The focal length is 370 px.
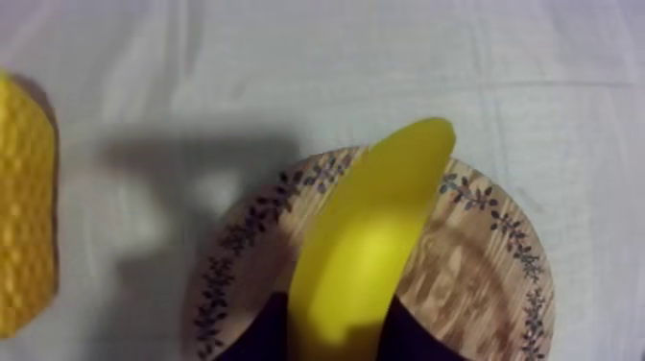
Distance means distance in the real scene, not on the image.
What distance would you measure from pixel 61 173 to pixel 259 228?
0.657 feet

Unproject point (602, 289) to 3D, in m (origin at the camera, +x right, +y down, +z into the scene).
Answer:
(0.298, 0.112, 0.300)

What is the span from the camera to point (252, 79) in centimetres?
29.9

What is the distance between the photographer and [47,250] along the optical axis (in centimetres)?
25.1

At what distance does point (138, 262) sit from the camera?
287 mm

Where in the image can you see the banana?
[370,240]

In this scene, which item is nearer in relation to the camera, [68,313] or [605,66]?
[68,313]

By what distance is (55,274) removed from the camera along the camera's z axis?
0.27 meters

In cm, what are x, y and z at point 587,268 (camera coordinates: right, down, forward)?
(27.1, 8.6, 30.1)

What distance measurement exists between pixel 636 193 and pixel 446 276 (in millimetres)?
262

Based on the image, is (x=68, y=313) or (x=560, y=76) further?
(x=560, y=76)

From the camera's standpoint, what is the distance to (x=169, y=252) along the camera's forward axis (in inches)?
11.36

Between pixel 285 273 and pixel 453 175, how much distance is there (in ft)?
0.52

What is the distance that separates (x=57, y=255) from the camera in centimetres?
28.2

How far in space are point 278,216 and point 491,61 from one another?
0.24 m

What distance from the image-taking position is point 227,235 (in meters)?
0.28

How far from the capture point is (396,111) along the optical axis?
304mm
